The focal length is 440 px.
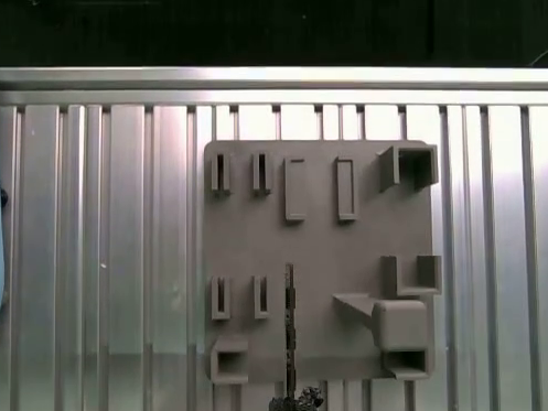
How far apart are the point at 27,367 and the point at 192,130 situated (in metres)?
0.263

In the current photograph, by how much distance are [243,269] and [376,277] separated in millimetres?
121

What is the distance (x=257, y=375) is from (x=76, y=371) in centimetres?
16.3

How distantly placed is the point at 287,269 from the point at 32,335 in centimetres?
23.8

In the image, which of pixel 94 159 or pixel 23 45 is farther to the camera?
pixel 23 45

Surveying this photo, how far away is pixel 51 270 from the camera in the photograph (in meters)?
0.388

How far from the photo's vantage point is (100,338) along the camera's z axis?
38.3cm

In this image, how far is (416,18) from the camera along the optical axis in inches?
50.67

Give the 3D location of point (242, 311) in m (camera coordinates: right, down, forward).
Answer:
(-0.029, 0.095, 0.386)

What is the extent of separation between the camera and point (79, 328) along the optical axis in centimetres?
38.3

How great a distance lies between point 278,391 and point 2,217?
0.296 metres

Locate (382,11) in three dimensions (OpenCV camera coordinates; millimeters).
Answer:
(307, -551, 1284)

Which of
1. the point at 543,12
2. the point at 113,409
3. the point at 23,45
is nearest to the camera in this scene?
the point at 113,409

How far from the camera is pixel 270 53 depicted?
1.246m

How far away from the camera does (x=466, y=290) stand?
0.404 m

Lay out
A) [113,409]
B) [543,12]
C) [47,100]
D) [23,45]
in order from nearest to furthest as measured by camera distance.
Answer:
[113,409], [47,100], [23,45], [543,12]

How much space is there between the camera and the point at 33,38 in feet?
3.990

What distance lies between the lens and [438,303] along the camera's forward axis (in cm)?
40.2

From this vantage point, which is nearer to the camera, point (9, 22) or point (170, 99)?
point (170, 99)

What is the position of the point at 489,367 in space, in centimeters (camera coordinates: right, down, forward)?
(19.9, 15.0, 39.7)

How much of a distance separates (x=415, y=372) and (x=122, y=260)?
271mm

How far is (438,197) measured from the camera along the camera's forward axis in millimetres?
413
